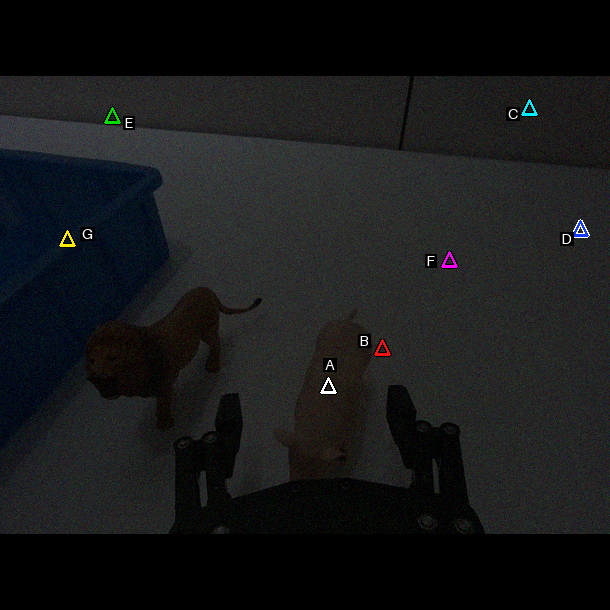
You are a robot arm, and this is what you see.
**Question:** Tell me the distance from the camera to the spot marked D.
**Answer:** 32.9 centimeters

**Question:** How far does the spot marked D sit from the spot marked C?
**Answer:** 15.7 centimeters

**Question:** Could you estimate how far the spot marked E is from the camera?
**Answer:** 53.3 centimeters

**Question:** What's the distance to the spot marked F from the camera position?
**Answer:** 30.5 centimeters

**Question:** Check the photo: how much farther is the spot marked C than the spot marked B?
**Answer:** 15.2 centimeters

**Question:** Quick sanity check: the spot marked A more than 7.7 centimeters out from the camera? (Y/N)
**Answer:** Y

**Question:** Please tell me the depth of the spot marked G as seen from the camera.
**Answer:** 21.3 centimeters

